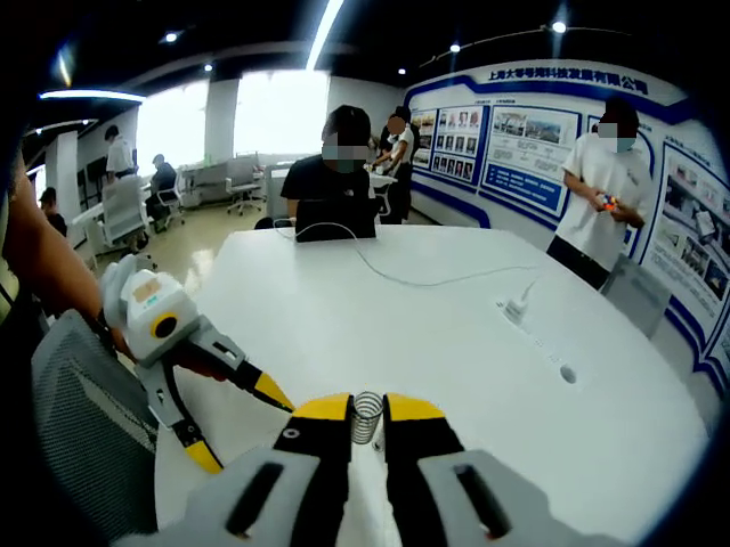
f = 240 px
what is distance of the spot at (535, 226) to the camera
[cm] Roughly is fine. 192 centimeters
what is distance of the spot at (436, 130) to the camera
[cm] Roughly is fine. 315 centimeters
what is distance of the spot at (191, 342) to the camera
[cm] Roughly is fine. 17 centimeters
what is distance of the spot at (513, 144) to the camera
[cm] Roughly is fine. 190 centimeters
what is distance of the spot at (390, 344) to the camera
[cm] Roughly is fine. 34 centimeters
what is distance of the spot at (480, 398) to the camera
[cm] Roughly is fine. 26 centimeters
